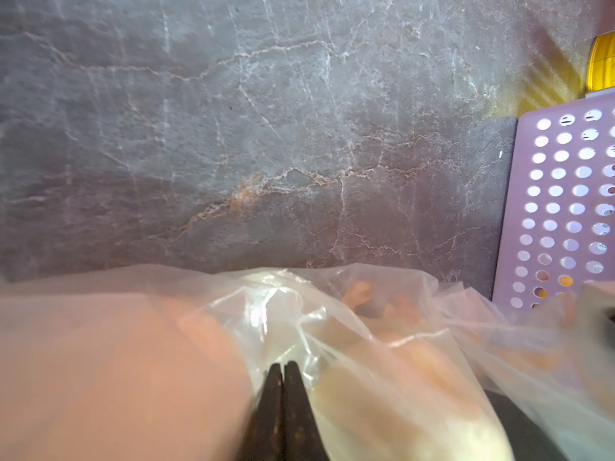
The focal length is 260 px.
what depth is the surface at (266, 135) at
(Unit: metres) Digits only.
0.122
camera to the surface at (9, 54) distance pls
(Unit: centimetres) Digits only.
6.9
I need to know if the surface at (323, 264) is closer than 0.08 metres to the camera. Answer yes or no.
no
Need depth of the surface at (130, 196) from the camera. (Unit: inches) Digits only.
3.6
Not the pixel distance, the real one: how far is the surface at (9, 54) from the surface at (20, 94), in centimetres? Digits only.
1.1
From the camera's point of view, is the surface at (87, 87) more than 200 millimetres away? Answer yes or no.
no
